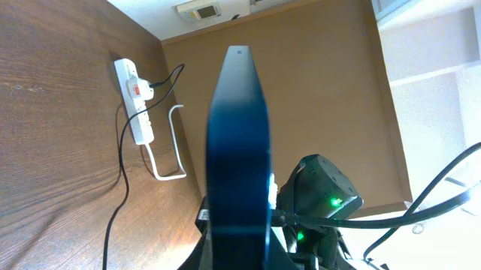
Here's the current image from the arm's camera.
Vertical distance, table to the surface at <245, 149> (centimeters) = 29
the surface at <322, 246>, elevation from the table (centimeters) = 33
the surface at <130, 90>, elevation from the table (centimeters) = 3
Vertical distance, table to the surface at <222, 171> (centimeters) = 28
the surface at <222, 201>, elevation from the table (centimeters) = 28
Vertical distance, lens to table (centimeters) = 29
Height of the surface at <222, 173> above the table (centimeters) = 28
